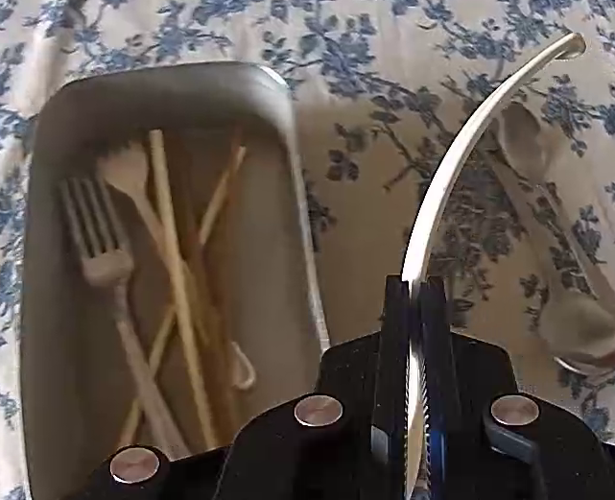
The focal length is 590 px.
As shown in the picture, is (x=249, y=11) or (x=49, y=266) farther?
(x=249, y=11)

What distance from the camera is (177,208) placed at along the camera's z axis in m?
0.285

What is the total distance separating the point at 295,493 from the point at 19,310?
18.2cm

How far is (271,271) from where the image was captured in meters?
0.280

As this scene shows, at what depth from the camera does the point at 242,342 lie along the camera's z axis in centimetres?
26.6

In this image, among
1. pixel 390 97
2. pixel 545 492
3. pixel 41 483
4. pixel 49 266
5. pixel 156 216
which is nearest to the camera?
pixel 545 492

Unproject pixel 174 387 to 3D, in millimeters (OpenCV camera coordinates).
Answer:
(-61, 62, 257)

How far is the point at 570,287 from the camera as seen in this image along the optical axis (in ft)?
0.915

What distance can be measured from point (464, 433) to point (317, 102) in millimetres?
265

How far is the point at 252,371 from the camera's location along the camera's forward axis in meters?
0.260

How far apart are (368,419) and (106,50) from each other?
317 mm

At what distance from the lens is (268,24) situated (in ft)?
1.133

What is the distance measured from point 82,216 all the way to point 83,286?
0.111 ft

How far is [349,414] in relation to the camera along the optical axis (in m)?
0.086

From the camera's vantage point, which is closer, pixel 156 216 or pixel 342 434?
pixel 342 434

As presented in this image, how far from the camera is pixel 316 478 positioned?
79 mm

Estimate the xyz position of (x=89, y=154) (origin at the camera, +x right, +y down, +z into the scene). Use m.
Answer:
(-0.111, -0.043, 0.282)

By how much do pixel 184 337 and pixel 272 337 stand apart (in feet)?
0.131

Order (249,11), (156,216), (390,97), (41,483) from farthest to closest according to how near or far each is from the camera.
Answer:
(249,11) > (390,97) > (156,216) > (41,483)

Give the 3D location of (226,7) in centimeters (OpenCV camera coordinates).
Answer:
(-5.5, -15.1, 35.2)

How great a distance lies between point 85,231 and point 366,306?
14.1 cm

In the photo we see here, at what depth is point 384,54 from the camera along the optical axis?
0.338m

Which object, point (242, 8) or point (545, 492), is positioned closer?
point (545, 492)
